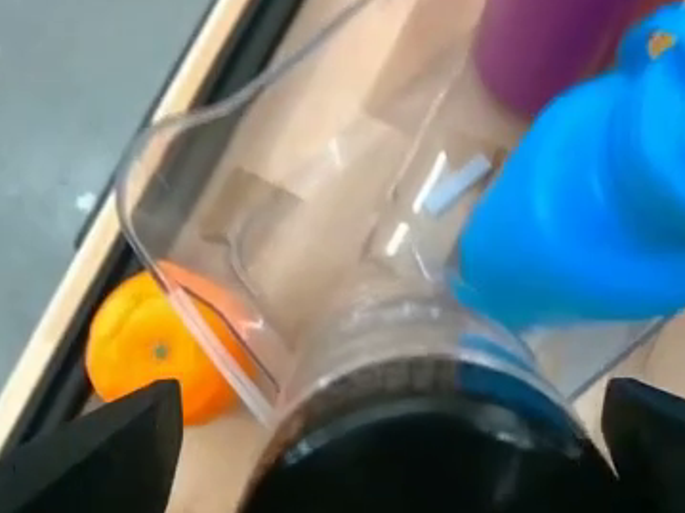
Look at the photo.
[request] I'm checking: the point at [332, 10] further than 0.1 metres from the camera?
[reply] Yes.
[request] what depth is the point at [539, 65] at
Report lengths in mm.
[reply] 266 millimetres.
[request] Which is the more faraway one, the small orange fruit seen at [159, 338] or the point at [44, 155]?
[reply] The point at [44, 155] lies farther out.
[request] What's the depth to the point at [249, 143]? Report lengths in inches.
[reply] I'd estimate 13 inches.
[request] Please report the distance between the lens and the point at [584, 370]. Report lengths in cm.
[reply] Depth: 30 centimetres.
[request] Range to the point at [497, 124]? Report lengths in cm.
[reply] About 32 centimetres.
